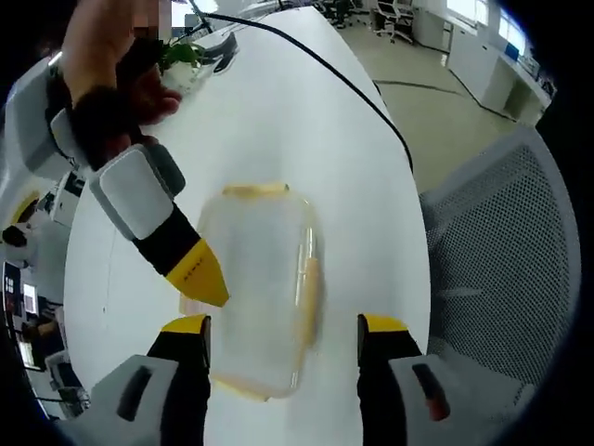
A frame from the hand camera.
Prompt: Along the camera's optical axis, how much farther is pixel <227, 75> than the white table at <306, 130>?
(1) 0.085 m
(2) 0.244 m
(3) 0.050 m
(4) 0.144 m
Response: 4

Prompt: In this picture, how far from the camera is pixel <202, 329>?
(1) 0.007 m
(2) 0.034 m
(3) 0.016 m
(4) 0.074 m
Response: 4

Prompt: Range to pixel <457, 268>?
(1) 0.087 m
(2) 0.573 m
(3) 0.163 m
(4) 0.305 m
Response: 3

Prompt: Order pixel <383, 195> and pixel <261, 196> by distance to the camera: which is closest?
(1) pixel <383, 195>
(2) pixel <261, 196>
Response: 1

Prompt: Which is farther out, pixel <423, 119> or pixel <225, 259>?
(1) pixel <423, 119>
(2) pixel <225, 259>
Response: 1

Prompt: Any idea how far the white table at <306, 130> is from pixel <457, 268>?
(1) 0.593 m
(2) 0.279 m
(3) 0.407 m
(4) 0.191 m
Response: 2

